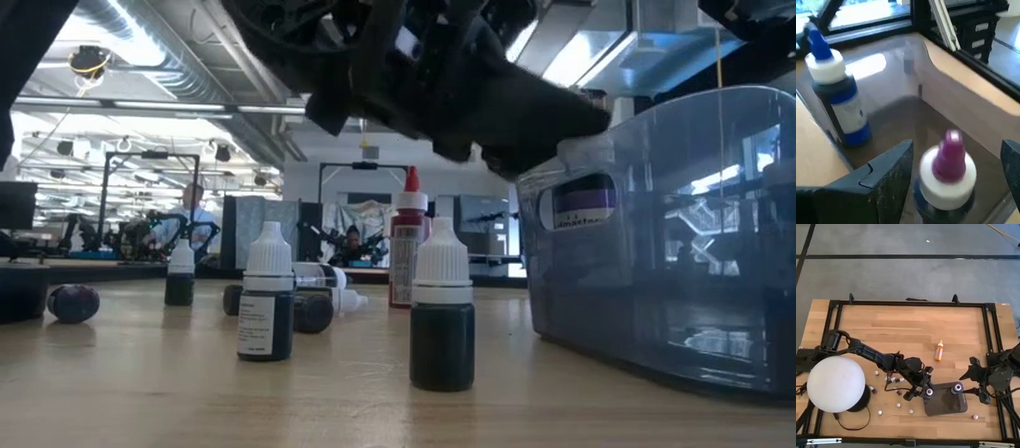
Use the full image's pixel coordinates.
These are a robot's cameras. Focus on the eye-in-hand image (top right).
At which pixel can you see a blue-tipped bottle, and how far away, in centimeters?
(835, 87), 17.8 centimeters

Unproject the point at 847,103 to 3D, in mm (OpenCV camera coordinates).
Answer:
(-53, -8, 190)

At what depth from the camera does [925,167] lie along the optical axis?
0.316 ft

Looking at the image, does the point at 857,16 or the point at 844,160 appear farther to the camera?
the point at 857,16

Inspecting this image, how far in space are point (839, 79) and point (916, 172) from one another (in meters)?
0.114

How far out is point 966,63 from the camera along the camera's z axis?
1.160 ft

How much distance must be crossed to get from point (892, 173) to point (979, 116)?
17.4cm

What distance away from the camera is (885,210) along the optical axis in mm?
69

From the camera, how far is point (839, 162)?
0.221 m

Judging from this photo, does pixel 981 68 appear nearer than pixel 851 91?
No

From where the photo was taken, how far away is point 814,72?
0.172 meters

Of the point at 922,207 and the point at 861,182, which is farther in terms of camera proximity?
the point at 922,207

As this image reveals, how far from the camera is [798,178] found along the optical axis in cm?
21.0

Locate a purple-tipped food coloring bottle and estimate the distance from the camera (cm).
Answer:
[947, 165], 8.4 cm

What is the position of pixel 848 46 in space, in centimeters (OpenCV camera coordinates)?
(-10.8, -12.1, 39.0)

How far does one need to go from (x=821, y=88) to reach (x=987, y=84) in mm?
239

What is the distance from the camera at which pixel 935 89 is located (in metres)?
0.254

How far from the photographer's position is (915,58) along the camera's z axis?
0.819 ft

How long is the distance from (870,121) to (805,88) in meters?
0.093
